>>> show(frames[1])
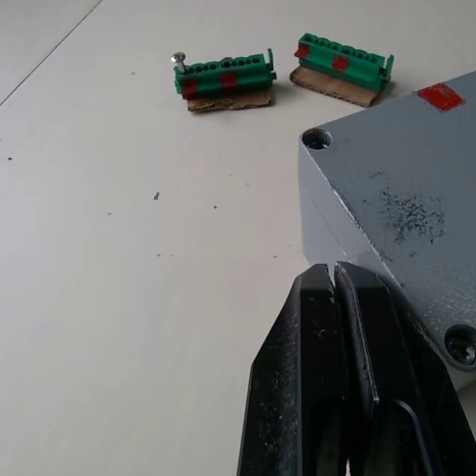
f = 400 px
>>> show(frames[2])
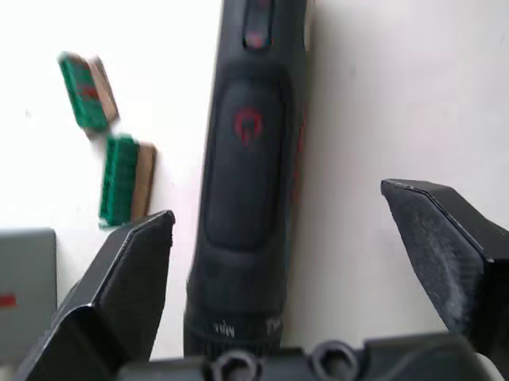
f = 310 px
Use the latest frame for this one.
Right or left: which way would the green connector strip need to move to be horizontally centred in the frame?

right

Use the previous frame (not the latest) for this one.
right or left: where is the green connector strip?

right

